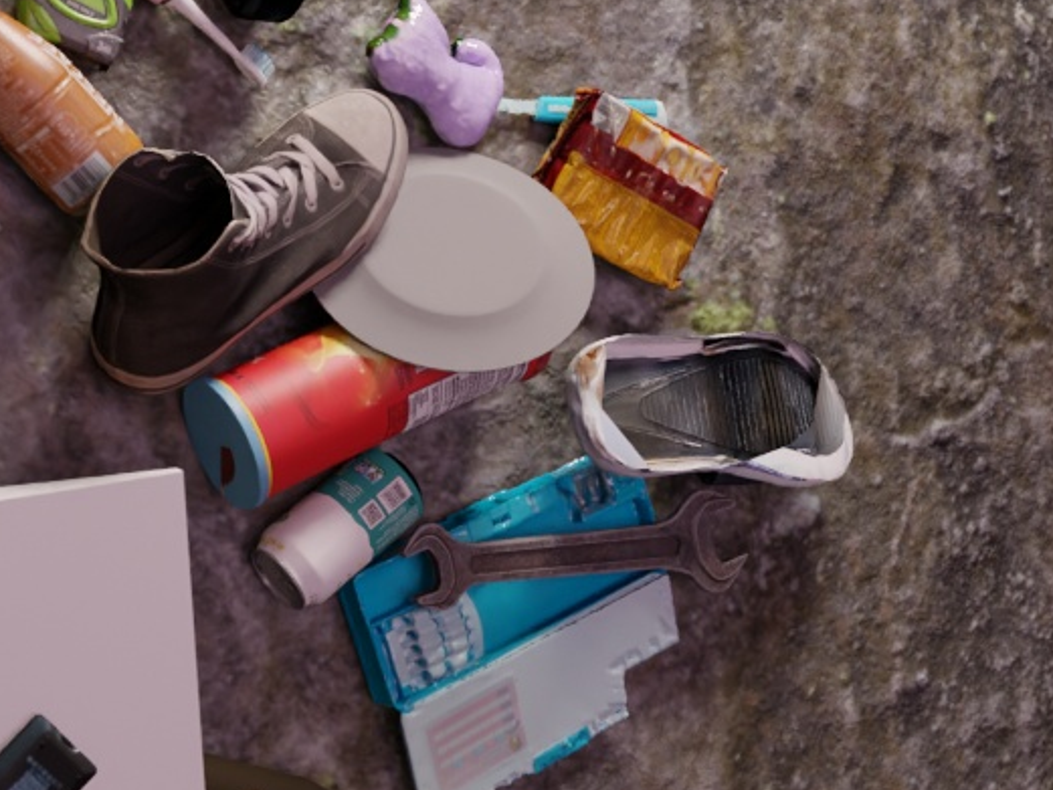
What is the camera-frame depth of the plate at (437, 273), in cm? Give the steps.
Opposite edges: (397, 191), (583, 321)
Physical size parallel to the image plane ≈ 13.5 cm
Apparent size = √((583 − 397)² + (321 − 191)²) = 227 px
Focal length ≈ 1850 px
Distance = focal length × physical size ÷ apparent size = 1850 × 13.5 ÷ 227 = 110.0 cm
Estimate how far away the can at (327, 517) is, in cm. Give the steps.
Opposite edges: (266, 585), (408, 468)
Physical size parallel to the image plane ≈ 10.9 cm
Apparent size = √((408 − 266)² + (585 − 468)²) = 184 px
Distance = focal length × physical size ÷ apparent size = 1850 × 10.9 ÷ 184 = 109.6 cm
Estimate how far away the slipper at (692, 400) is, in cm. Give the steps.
Opposite edges: (570, 409), (847, 409)
Physical size parallel to the image plane ≈ 18.5 cm
Apparent size = 847 − 570 = 277 px
Distance = focal length × physical size ÷ apparent size = 1850 × 18.5 ÷ 277 = 123.6 cm
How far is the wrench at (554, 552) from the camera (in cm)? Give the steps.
Opposite edges: (417, 599), (745, 557)
Physical size parallel to the image plane ≈ 21.0 cm
Apparent size = √((745 − 417)² + (599 − 557)²) = 331 px
Distance = focal length × physical size ÷ apparent size = 1850 × 21.0 ÷ 331 = 117.4 cm
